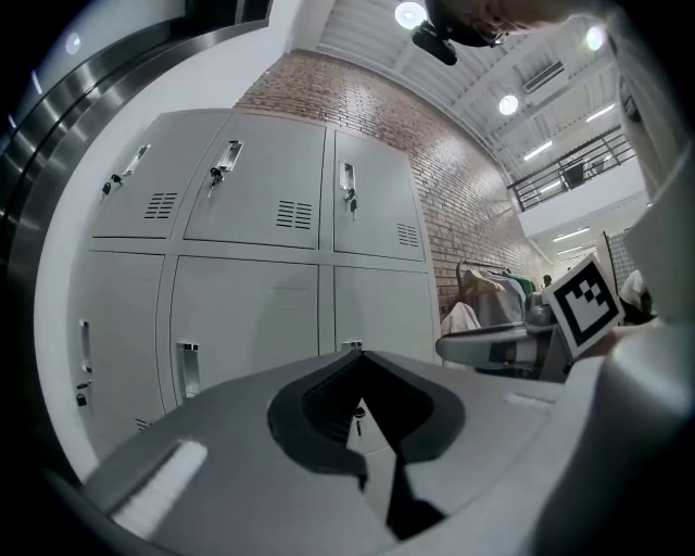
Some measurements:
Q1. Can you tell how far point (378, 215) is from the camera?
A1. I'd estimate 0.390 m.

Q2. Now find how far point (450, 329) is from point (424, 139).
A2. ~1.939 m

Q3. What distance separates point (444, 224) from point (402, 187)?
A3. About 0.983 m apart.

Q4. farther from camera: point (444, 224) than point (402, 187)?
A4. yes

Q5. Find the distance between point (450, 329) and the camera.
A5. 0.632 m from the camera.

